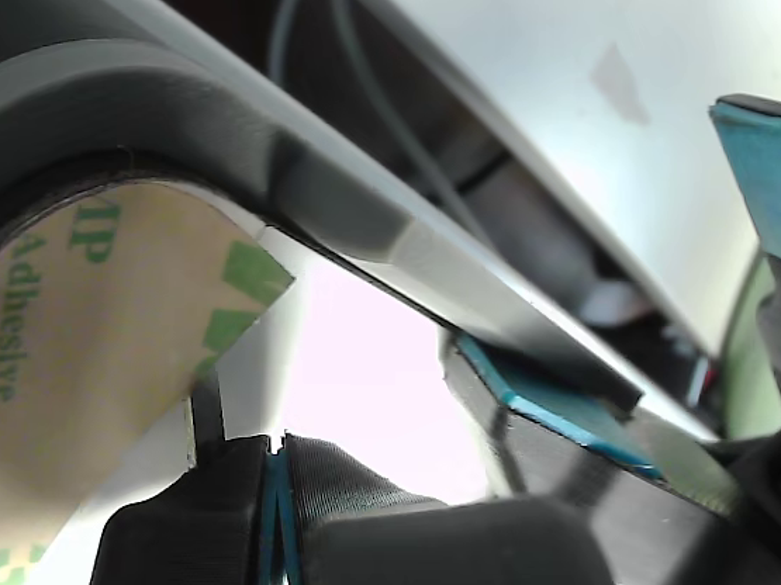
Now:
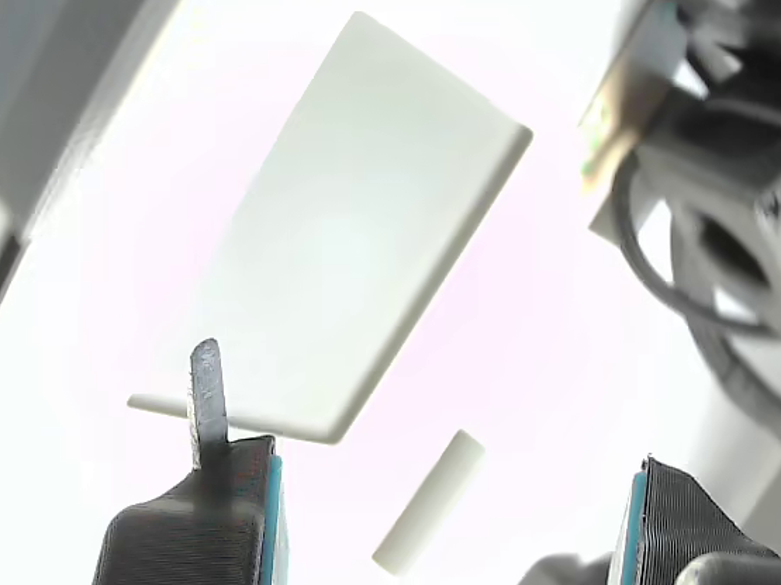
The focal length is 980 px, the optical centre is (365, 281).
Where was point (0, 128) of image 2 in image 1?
out of view
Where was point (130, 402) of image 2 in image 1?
out of view
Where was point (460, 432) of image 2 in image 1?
out of view
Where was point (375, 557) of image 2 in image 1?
out of view
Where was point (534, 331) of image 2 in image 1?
out of view
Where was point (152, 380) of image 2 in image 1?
out of view
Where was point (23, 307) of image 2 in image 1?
out of view
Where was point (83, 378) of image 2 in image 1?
out of view
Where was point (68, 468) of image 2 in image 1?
out of view
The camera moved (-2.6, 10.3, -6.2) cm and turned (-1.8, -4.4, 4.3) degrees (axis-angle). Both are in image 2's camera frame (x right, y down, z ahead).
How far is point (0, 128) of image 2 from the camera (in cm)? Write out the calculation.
In image 1: out of view, so can't triangulate
Depth ≈ 15.9 cm
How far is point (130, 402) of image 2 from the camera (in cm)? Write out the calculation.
In image 1: out of view, so can't triangulate
Depth ≈ 21.1 cm
